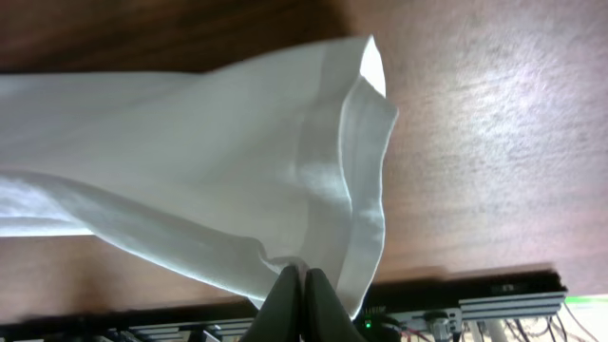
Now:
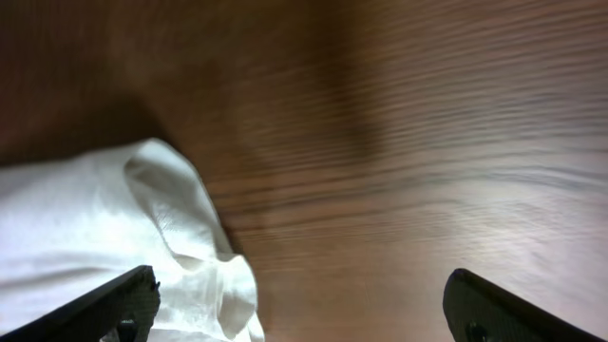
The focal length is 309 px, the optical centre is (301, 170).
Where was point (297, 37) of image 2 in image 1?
out of view
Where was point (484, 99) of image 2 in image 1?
out of view
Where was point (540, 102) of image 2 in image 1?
out of view
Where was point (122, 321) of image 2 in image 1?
on the gripper
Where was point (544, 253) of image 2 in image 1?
[487, 15]
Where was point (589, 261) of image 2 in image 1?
[523, 18]
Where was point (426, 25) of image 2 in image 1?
out of view
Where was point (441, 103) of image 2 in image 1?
out of view
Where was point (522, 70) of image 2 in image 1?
out of view
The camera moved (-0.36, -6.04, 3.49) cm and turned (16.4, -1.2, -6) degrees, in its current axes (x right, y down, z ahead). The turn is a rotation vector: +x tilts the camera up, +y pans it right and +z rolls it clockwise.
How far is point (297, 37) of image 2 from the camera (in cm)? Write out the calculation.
Match in image 1: out of view, so can't triangulate
Depth ≈ 11.7 cm
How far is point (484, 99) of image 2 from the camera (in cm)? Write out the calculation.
Match in image 1: out of view, so can't triangulate
Depth ≈ 11.6 cm
